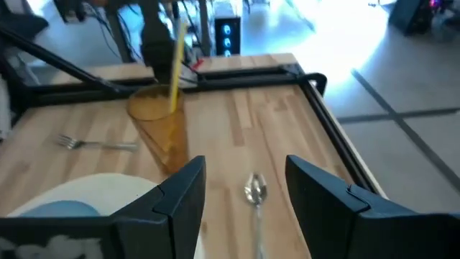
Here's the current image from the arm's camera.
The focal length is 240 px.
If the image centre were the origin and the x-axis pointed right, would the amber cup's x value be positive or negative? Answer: negative
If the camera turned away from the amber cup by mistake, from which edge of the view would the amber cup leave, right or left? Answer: left
